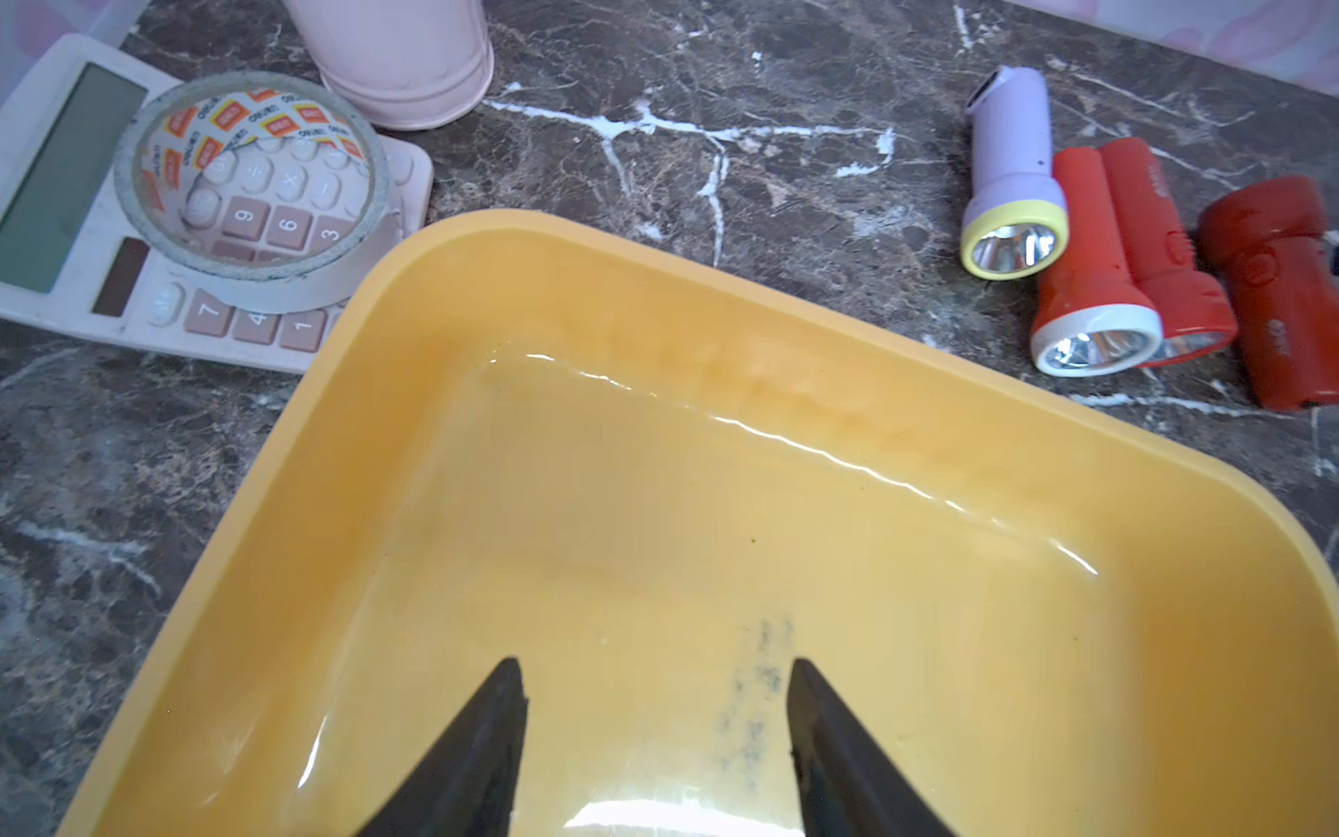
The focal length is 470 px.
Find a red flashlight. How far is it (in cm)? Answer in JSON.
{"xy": [1188, 294], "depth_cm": 23.4}
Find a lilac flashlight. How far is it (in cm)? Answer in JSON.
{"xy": [1015, 222], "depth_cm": 23.8}
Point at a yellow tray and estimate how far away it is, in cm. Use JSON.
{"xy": [597, 463], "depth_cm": 21.2}
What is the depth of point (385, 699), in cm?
18.0
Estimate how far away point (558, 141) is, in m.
0.263
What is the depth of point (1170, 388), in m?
0.268
